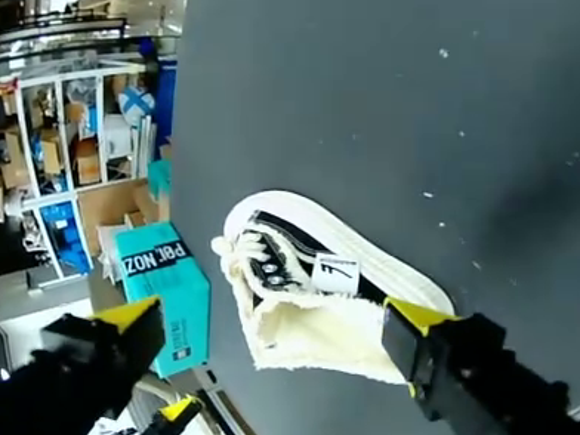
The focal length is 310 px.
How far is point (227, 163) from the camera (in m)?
0.431
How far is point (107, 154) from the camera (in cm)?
235.9
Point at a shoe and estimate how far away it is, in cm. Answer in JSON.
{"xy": [299, 324], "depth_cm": 25.5}
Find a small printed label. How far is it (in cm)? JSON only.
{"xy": [335, 272], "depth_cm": 21.9}
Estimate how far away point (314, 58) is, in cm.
26.1
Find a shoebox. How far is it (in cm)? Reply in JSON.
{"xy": [157, 265], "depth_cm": 59.2}
